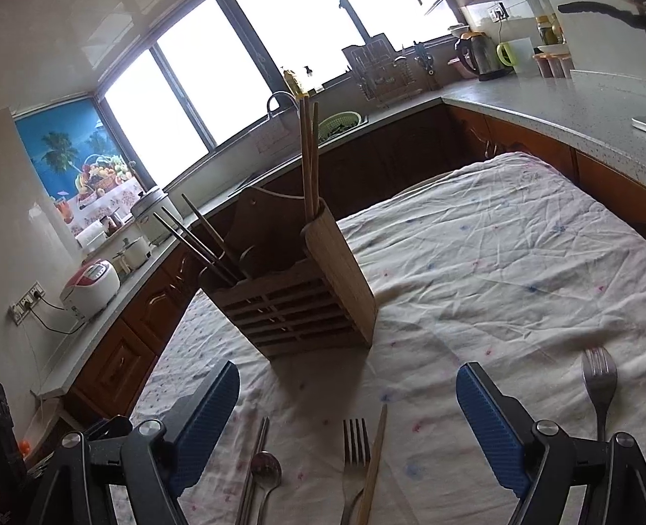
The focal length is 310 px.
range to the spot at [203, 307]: 62.9 centimeters.
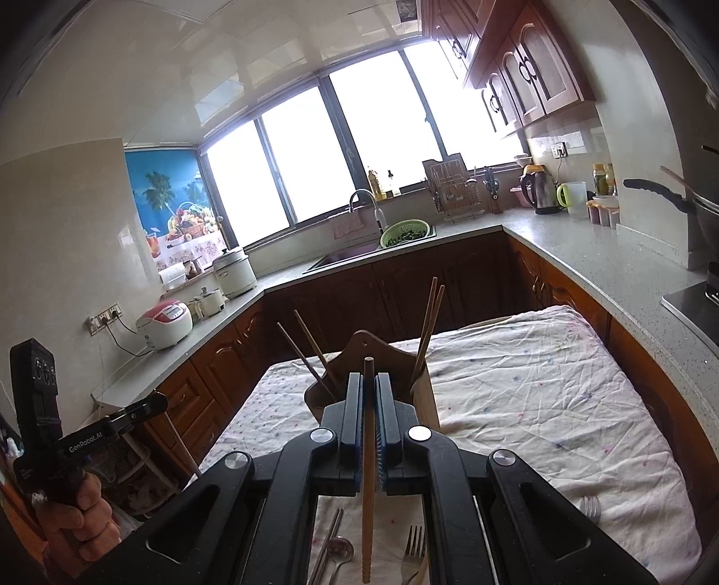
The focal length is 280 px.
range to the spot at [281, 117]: 186.0 centimeters.
